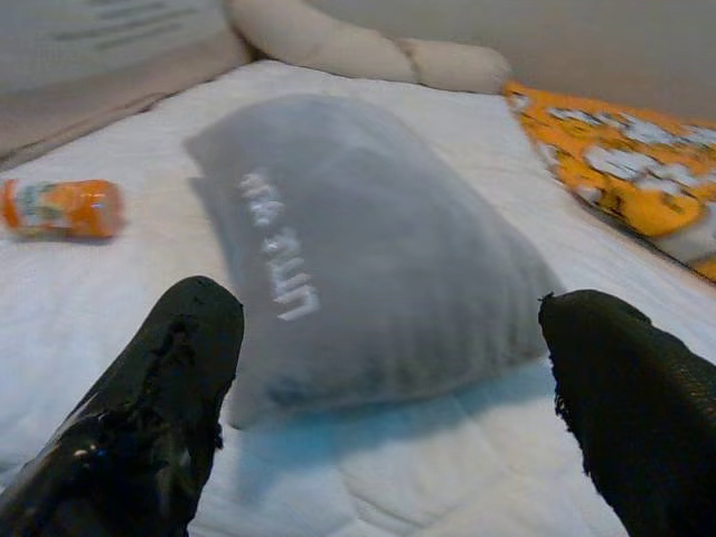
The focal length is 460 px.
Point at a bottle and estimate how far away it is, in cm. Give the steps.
Location: (81, 207)
Edges: (60, 234), (61, 182)
Apparent size = √((61 − 60)² + (234 − 182)²) = 52 px
True size ≈ 4.8 cm
Depth = focal length × true size ÷ apparent size = 460 × 4.8 ÷ 52 = 42.5 cm
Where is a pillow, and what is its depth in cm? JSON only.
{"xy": [388, 288], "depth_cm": 25.8}
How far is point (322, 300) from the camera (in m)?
0.259
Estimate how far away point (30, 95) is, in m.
0.607
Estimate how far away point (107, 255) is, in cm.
41.0
